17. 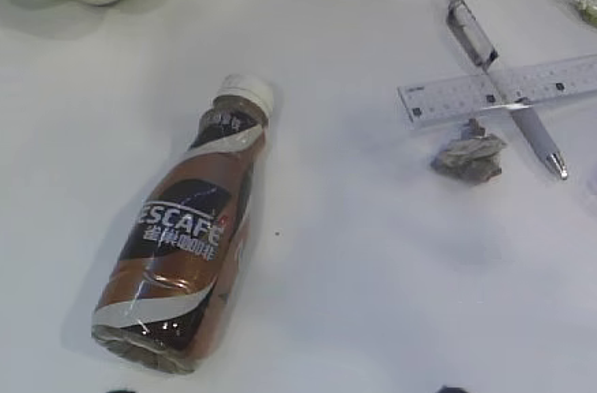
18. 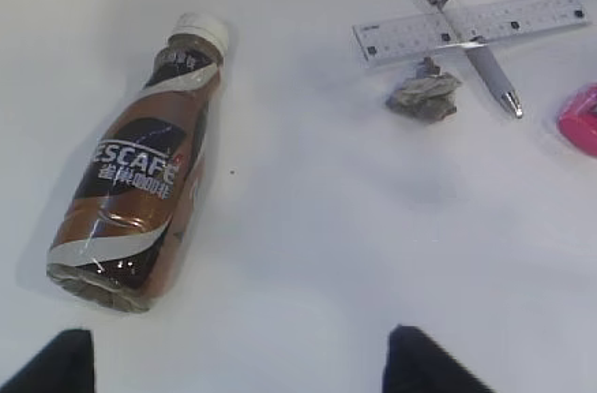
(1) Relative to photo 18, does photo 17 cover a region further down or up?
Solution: up
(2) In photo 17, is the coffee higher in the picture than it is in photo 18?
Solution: no
